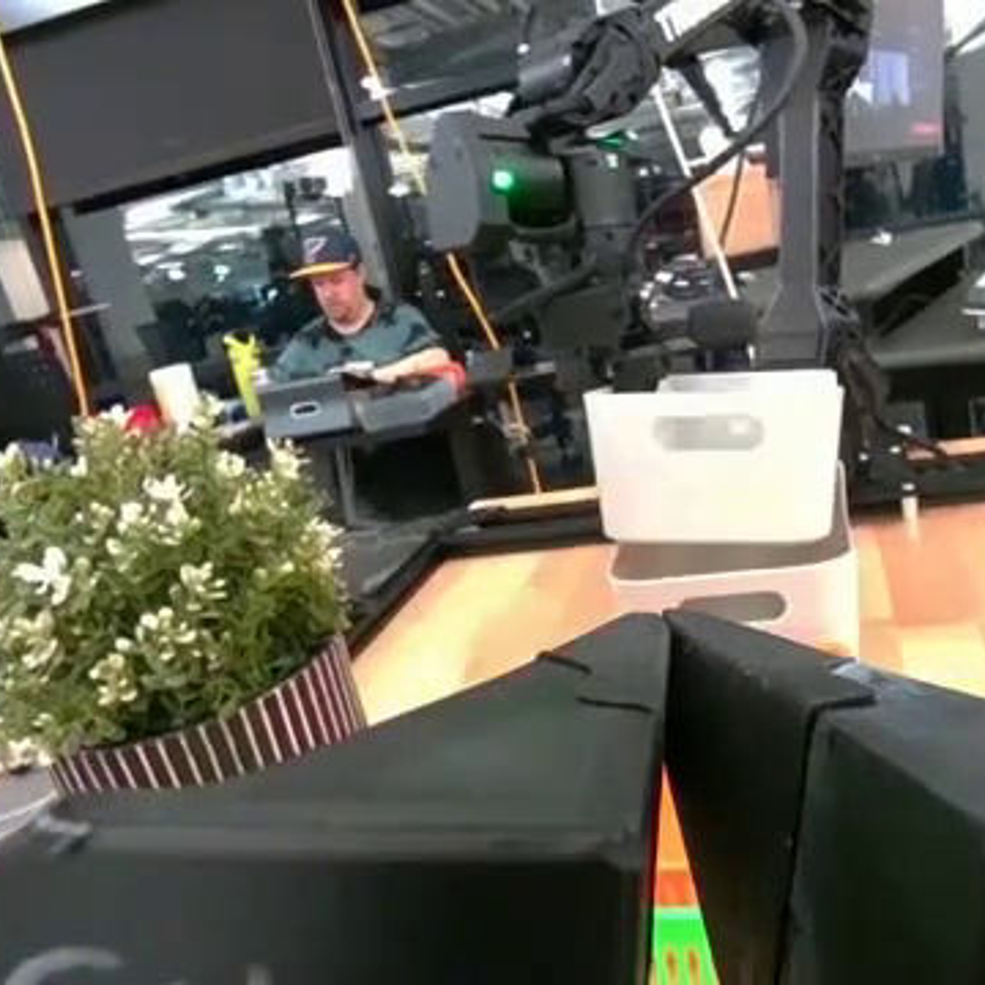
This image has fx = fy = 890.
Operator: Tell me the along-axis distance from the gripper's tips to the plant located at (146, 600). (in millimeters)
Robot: 207 millimeters
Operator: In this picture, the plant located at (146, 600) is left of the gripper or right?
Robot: Left
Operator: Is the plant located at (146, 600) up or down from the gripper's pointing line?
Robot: Down
